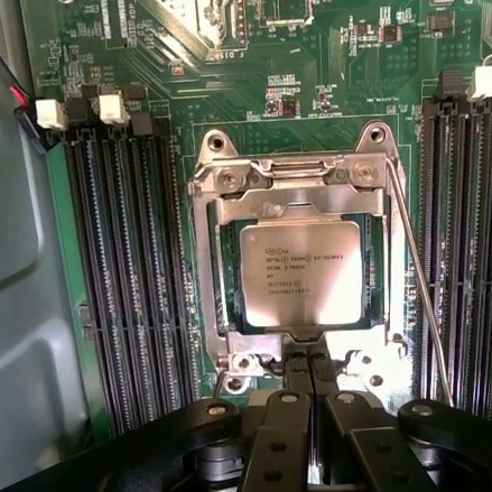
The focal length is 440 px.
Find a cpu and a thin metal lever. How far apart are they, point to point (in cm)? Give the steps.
Cpu: pixel (299, 275), depth ≈ 15.8 cm
Thin metal lever: pixel (424, 288), depth ≈ 16.3 cm
Gap in the image plane ≈ 4.7 cm
Depth gap = 16.3 - 15.8 = 0.5 cm
Distance = sqrt(gap in the image plane^2 + depth gap^2) = sqrt(4.7^2 + 0.5^2) = 4.7 cm
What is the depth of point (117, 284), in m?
0.17
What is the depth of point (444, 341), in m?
0.17
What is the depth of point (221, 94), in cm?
15.2
